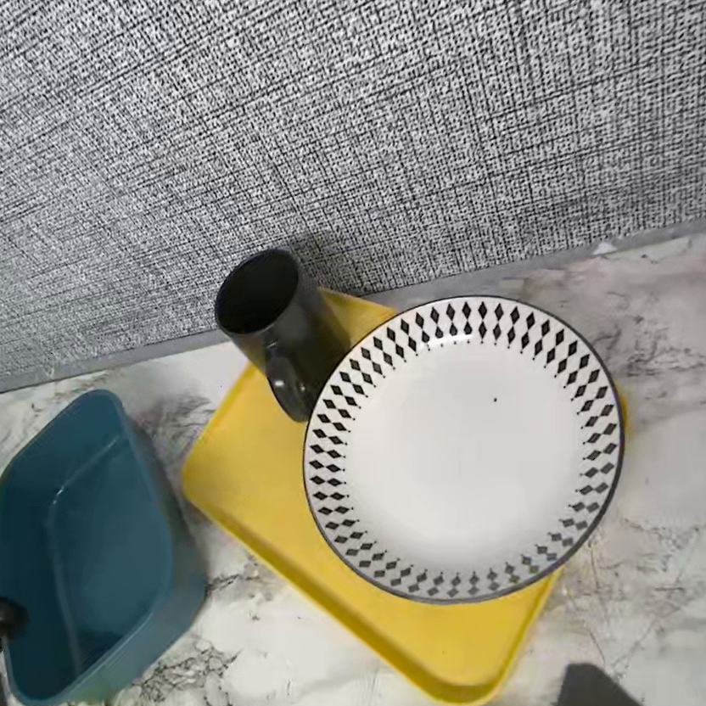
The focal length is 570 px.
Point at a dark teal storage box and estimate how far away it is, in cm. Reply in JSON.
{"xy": [92, 542], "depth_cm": 54.9}
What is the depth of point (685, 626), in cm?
30.4
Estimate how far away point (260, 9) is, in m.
0.373
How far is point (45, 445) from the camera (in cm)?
57.6
